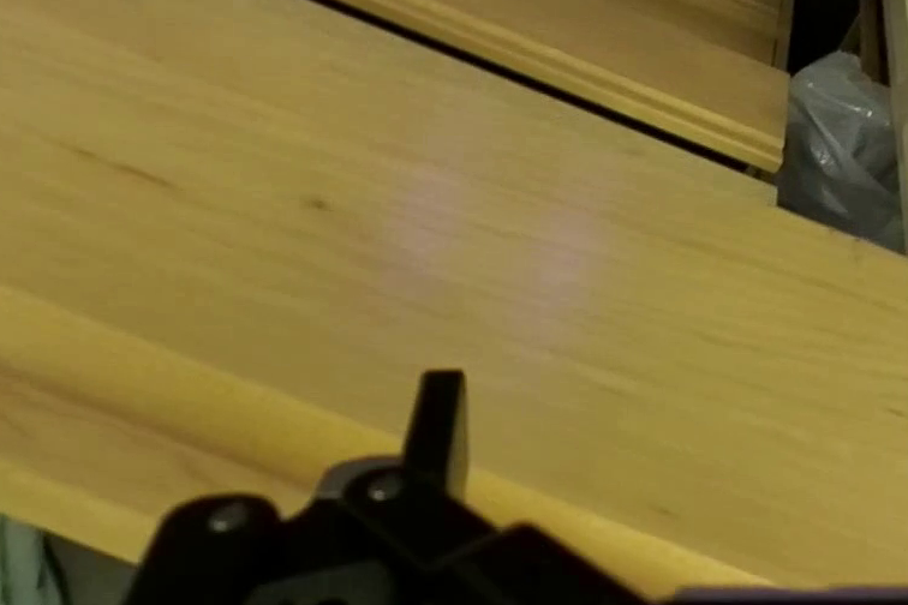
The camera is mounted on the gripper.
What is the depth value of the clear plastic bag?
42 in.
